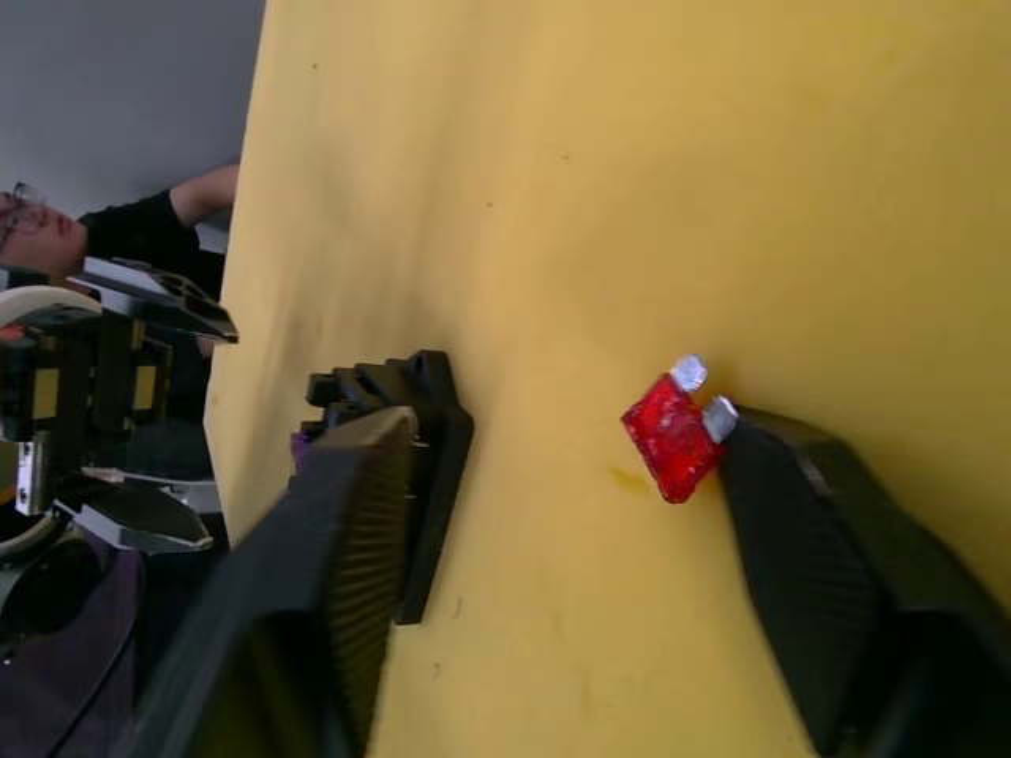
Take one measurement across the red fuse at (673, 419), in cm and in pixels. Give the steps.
Real size ≈ 1.5 cm
Edge pixels: (646, 393), (716, 462)
Apparent size = sqrt((716 - 646)^2 + (462 - 393)^2) = 98 px
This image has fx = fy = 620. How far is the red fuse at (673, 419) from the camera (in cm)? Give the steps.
Depth = focal length * real size / apparent size = 620 * 1.5 / 98 = 9.5 cm
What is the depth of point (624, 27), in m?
0.122
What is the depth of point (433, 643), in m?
0.165
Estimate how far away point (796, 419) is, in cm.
8.6
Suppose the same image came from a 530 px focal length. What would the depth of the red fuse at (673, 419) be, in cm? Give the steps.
Depth = focal length * real size / apparent size = 530 * 1.5 / 98 = 8.1 cm
